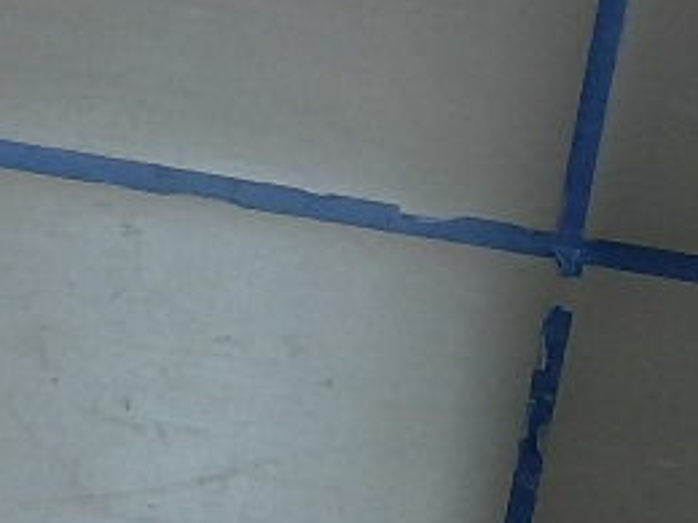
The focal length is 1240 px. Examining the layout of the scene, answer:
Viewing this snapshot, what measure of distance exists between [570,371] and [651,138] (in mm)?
89

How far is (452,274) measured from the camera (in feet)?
1.48

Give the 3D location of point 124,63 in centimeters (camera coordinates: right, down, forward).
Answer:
(-8.0, -7.1, 45.1)

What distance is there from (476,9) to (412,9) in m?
0.02

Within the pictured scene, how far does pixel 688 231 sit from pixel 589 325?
4.9 cm

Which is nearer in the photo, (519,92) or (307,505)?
(519,92)

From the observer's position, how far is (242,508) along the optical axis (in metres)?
0.47

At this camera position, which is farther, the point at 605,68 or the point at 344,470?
the point at 344,470

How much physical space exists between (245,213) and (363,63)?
0.07 meters

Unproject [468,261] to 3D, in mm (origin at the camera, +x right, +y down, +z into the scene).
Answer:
(43, 0, 449)

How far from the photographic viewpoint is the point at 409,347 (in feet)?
1.50

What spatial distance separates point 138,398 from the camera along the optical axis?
0.47 metres

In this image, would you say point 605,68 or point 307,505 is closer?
point 605,68

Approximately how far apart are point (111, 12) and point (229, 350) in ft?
0.42

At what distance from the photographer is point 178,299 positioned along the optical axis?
1.512ft

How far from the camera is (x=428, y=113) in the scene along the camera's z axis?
0.44m

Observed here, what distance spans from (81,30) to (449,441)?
0.653 ft

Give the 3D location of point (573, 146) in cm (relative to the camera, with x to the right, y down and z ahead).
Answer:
(8.0, -4.1, 44.0)

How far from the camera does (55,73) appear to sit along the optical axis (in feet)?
1.49

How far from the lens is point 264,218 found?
0.45 m

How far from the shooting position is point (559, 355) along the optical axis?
451mm
